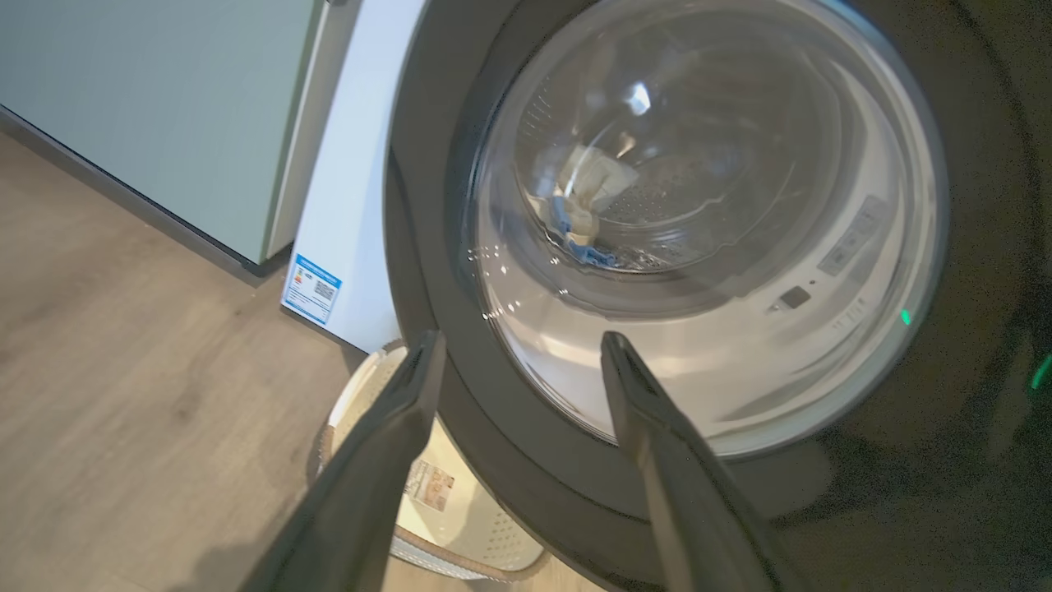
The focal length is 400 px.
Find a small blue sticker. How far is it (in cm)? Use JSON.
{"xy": [312, 290], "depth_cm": 56.1}
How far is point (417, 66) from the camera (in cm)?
32.3
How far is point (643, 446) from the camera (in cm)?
7.4
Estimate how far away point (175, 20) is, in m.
0.366
